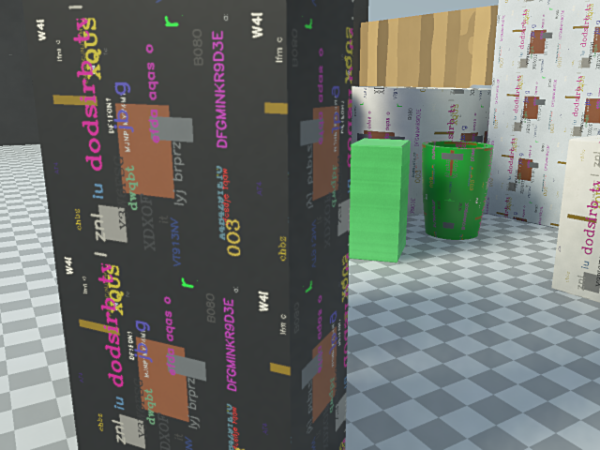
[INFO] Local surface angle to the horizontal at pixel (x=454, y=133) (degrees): 89 degrees
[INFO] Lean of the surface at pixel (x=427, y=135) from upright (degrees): 1 degree
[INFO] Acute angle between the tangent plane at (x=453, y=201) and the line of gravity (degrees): 6 degrees
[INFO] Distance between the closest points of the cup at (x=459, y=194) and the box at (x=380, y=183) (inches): 1.1 inches
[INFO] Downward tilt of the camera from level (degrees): 15 degrees
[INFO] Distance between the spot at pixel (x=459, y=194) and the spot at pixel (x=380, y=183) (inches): 3.1 inches
